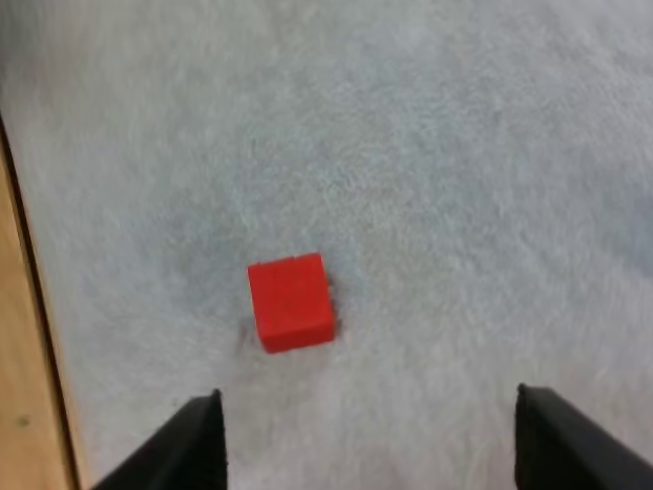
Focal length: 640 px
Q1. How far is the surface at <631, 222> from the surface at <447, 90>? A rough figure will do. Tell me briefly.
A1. Estimated: 14 centimetres.

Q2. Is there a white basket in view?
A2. no

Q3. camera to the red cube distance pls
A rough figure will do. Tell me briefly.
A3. Estimated at 33 centimetres.

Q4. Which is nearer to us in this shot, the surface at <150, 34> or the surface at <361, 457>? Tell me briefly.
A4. The surface at <361, 457>, it seems.

